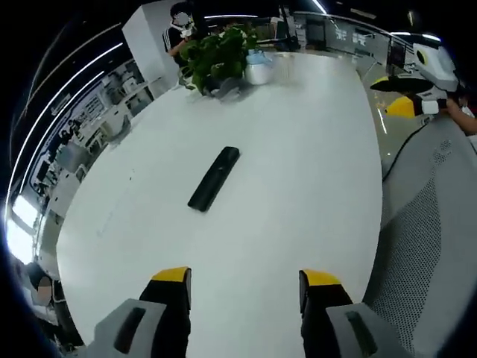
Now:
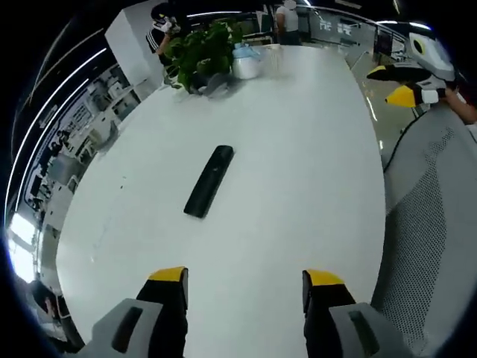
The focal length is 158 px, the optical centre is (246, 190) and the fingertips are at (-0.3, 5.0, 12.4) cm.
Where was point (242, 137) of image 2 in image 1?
[249, 140]
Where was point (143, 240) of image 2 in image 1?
[147, 232]
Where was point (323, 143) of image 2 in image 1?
[326, 150]
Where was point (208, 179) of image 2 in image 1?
[213, 177]
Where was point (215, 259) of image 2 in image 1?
[214, 254]
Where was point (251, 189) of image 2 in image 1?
[253, 189]
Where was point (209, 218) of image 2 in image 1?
[211, 213]
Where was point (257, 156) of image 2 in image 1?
[262, 158]
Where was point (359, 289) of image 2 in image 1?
[354, 289]
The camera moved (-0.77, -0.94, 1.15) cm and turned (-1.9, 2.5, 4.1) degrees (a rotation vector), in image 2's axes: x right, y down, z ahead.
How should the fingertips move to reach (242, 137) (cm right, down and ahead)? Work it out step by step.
In image 1: (249, 140)
Lens distortion: small
Without the rotation = (249, 140) rotated by (1.9, -2.5, -4.1) degrees = (238, 134)
Parallax in x = 238 - 242 = -4 px, too small to triangulate
Depth by eye: about 32.5 cm
Right of the camera: about -0.8 cm
Down from the camera: about -11.4 cm
Offset = (right, down, depth) - fingertips = (-0.8, -11.4, 32.5) - (-0.3, 5.0, 12.4) = (-0.5, -16.4, 20.1) cm
Between the fingers? no
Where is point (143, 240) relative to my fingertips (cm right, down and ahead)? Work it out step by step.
In image 1: (147, 232)
Lens distortion: too large to triangulate
Depth by eye: about 25.1 cm
Right of the camera: about -20.3 cm
Down from the camera: about 9.8 cm
Offset = (right, down, depth) - fingertips = (-20.3, 9.8, 25.1) - (-0.3, 5.0, 12.4) = (-20.0, 4.8, 12.7) cm
Between the fingers? no
